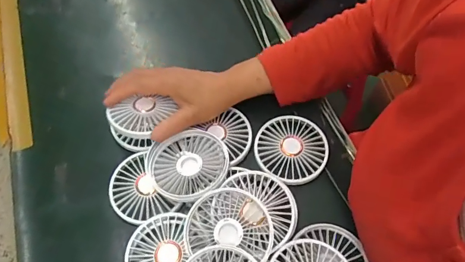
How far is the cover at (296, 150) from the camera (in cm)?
43.6
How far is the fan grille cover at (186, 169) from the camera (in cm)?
40.6
